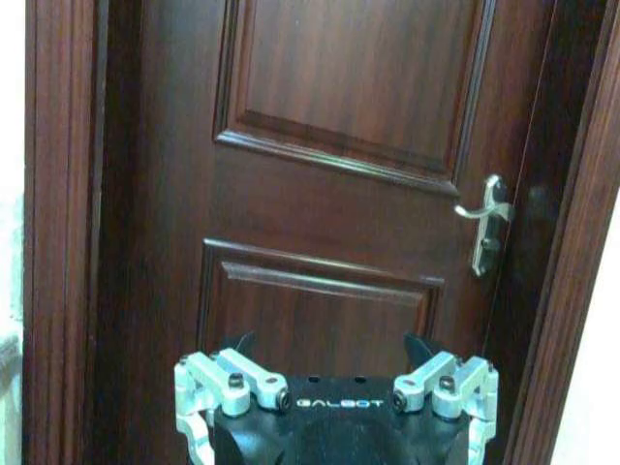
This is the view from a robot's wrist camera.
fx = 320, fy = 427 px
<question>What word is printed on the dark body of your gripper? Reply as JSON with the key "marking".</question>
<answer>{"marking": "GALBOT"}</answer>
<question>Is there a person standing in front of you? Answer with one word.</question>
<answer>No</answer>
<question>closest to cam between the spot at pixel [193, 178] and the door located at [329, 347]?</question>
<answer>spot at pixel [193, 178]</answer>
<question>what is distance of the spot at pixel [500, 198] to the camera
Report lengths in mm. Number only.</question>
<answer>595</answer>
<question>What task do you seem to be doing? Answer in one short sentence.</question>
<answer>I seem to be approaching a closed wooden door, probably to open it.</answer>
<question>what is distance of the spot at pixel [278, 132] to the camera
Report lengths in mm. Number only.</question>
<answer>523</answer>
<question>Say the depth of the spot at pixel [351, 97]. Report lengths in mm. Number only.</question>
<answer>531</answer>
